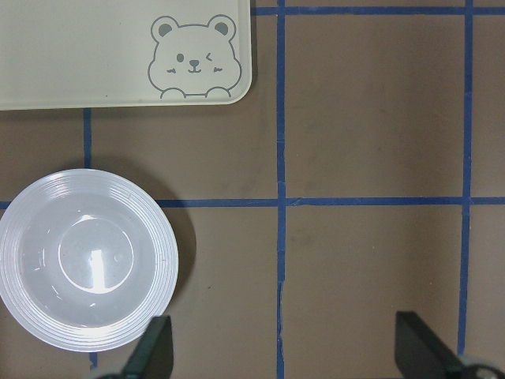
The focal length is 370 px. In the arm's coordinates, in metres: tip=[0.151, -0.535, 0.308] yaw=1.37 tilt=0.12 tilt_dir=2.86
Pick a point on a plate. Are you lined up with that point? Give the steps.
Plate: pixel (90, 260)
Going straight down, the gripper lands at: (262, 236)
Gap right in the picture ~ -0.222 m
Gap up in the picture ~ -0.025 m
Picture right, in the arm's axes = (cos(yaw), sin(yaw)) = (cos(1.37), sin(1.37)) = (0.199, 0.980)
Picture up, in the arm's axes = (-sin(yaw), cos(yaw)) = (-0.980, 0.199)
Move = gap right * picture right + gap up * picture up = -0.222 * (0.199, 0.980) + (-0.025) * (-0.980, 0.199) = (-0.020, -0.223) m
New position = tip + move = (0.151, -0.535) + (-0.020, -0.223) = (0.131, -0.758) m
Length of the move = sqrt((-0.020)**2 + (-0.223)**2) = 0.224 m
Lined up (within 0.02 m)? 0.224 >= 0.02, so no
